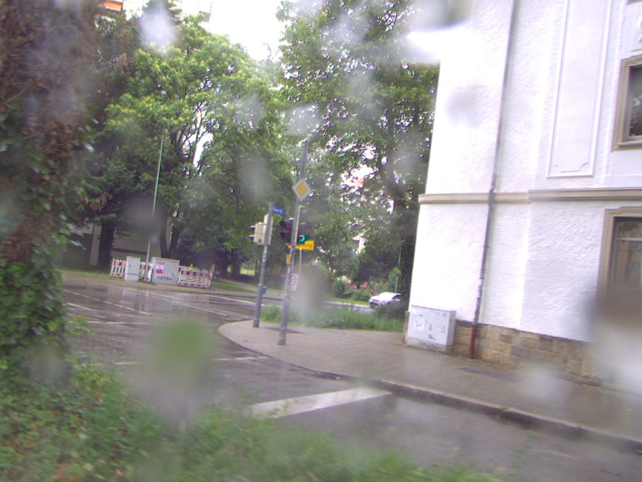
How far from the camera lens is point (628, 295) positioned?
11.6m

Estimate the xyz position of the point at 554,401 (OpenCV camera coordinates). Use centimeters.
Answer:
(382, 256, 935)

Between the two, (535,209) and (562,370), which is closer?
(562,370)

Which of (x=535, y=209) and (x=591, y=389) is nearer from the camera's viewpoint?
(x=591, y=389)

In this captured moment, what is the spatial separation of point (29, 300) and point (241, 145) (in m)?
31.9

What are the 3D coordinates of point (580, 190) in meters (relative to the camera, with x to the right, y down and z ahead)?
(5.43, -1.01, 12.18)

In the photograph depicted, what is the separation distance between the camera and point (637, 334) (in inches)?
440

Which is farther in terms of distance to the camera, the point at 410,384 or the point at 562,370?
the point at 562,370

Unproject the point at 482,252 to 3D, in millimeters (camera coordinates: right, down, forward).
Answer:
(3892, 294, 13806)

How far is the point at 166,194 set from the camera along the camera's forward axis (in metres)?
33.5

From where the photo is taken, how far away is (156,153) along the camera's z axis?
106 ft

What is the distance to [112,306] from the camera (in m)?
30.4

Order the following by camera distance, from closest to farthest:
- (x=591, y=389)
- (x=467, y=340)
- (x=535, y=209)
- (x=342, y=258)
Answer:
1. (x=591, y=389)
2. (x=535, y=209)
3. (x=467, y=340)
4. (x=342, y=258)

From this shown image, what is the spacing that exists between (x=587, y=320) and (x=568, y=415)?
13.6 feet

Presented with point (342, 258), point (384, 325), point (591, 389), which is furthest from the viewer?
point (342, 258)

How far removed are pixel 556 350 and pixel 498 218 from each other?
128 inches

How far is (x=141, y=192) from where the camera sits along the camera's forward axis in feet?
106

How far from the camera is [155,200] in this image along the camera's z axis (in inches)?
1273

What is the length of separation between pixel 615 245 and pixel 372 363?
548 centimetres

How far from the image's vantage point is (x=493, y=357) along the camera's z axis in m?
13.2

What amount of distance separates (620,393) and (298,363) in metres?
6.21

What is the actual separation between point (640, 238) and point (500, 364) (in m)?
3.83

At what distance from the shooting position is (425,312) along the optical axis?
14.1 metres
